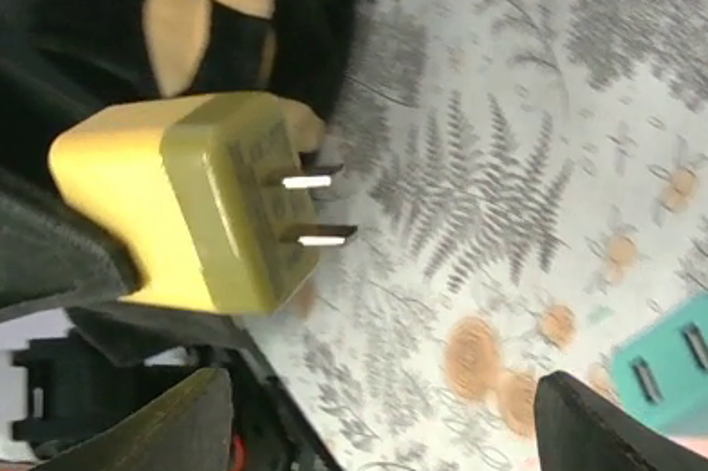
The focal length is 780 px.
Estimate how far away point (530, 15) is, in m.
0.368
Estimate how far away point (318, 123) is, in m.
0.505
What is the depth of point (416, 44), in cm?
44.4
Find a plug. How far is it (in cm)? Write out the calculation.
Pixel: (174, 168)
Edge pixels: (149, 102), (275, 308)
Apparent size = √((275 - 149)² + (308 - 102)²) = 241 px
Real size ≈ 4.9 cm
Depth = focal length × real size / apparent size = 780 × 4.9 / 241 = 15.9 cm
